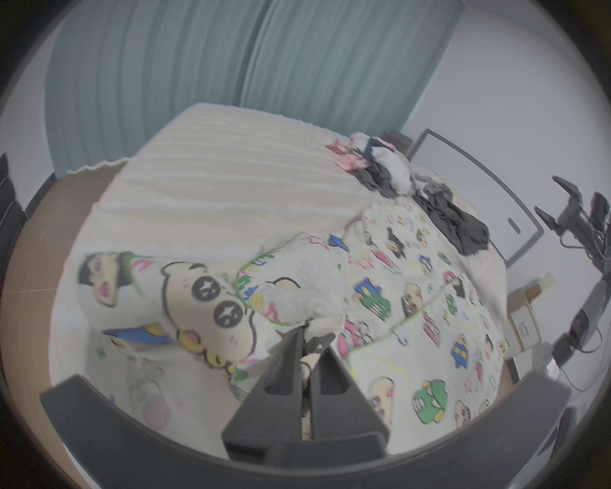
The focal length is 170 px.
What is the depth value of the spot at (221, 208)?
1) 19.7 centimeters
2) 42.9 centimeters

1

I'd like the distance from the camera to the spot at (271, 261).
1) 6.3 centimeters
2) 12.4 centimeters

2

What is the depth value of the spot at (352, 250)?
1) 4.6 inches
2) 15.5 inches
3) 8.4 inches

3

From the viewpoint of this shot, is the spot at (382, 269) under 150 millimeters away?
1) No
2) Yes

1

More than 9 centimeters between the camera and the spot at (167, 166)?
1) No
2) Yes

2

